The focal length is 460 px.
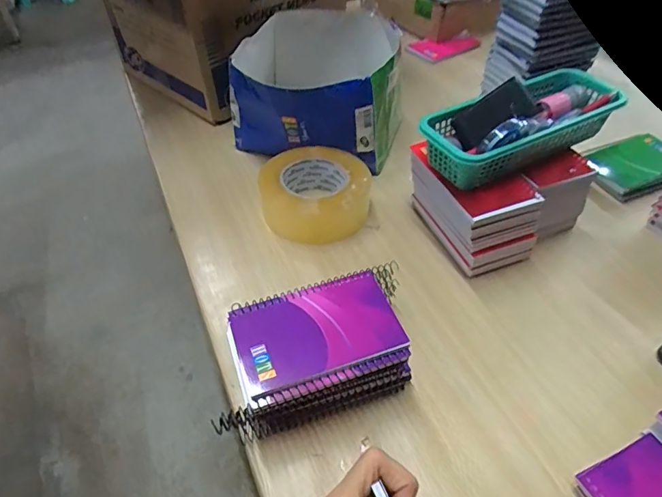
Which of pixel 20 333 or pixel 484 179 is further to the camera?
pixel 20 333

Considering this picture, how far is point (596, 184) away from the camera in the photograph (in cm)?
60.5

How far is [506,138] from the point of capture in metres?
0.43

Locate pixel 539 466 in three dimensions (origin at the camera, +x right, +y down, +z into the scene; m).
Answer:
(0.170, 0.177, 0.375)

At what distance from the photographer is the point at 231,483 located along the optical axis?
1.26 meters

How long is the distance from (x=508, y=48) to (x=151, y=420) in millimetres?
1338

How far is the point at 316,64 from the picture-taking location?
2.435 ft

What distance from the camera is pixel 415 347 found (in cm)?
44.7

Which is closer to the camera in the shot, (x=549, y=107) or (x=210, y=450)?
(x=549, y=107)

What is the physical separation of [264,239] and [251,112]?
7.56 inches

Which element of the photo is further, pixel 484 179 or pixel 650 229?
pixel 650 229

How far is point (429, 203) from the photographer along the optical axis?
0.54m

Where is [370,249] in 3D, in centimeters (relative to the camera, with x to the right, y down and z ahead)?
(4.6, 0.1, 54.0)

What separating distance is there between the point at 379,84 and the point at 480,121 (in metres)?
0.15

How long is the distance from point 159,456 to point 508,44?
134.7cm

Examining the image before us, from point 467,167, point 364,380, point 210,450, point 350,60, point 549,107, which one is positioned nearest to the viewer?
point 364,380

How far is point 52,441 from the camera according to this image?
1514 mm

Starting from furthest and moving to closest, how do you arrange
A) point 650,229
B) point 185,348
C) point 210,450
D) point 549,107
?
1. point 185,348
2. point 210,450
3. point 650,229
4. point 549,107

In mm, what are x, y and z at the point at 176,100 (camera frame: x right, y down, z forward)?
(-269, -258, 801)

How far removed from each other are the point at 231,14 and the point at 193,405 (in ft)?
3.64

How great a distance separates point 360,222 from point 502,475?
0.994 ft

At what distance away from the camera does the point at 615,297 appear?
19.62 inches

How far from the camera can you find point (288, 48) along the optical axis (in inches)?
29.13
